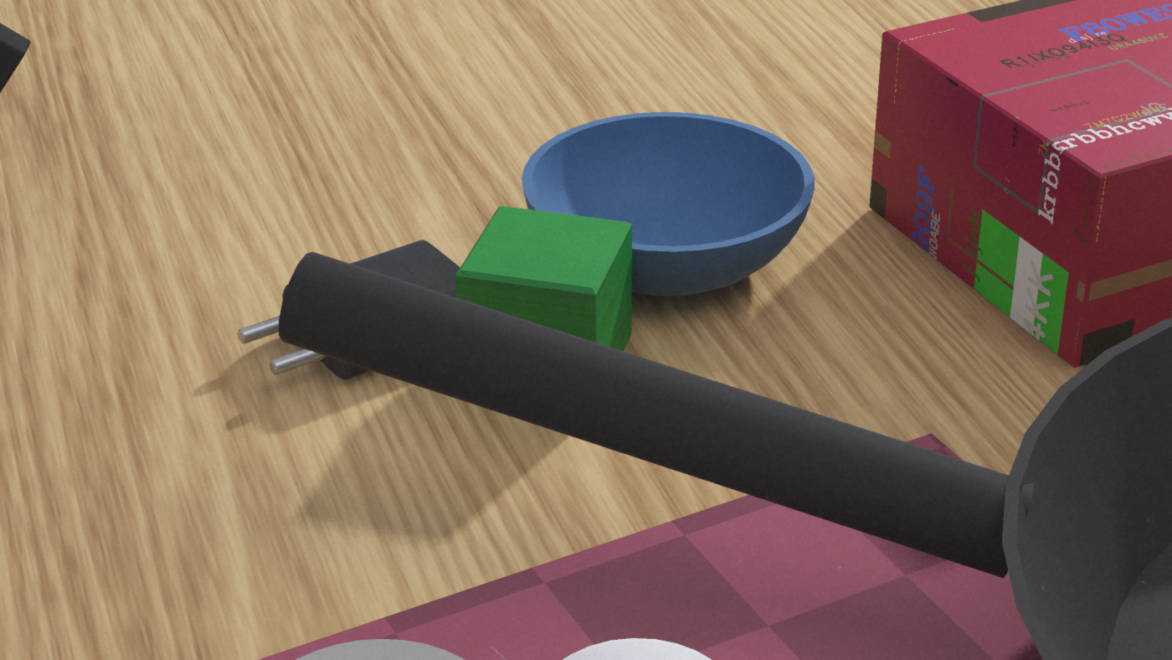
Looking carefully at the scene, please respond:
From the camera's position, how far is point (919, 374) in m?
0.58

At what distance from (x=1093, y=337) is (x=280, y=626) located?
0.24m

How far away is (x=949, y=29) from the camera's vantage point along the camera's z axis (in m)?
0.63

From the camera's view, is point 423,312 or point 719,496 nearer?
point 423,312

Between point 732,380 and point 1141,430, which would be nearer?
point 1141,430

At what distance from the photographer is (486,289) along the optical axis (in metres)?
0.56

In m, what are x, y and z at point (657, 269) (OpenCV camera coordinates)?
(0.020, -0.017, 0.588)

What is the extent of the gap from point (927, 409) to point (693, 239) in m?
0.10

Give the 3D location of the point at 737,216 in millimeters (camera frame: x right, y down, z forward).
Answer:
(46, -34, 643)

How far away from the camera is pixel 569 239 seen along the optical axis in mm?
569

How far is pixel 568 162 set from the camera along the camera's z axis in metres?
0.64

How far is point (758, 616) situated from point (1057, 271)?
0.15 meters

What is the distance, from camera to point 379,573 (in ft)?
1.67

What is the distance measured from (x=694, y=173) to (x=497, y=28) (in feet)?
0.50

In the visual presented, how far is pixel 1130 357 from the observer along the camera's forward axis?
507mm

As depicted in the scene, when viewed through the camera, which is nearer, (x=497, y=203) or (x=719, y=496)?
(x=719, y=496)

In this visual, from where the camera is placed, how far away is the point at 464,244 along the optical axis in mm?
643
